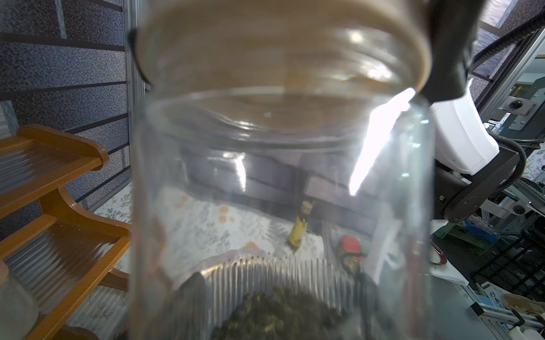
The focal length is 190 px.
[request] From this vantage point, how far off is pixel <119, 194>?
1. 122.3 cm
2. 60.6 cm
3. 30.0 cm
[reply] 2
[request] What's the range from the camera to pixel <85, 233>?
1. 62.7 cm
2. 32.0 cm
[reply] 2
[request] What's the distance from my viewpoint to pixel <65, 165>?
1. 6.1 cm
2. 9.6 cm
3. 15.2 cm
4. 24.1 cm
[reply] 4
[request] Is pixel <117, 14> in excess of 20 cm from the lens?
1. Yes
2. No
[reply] 1
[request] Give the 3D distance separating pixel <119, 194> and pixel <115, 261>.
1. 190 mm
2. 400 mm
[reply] 2
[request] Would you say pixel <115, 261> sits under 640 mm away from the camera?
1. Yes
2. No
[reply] 1
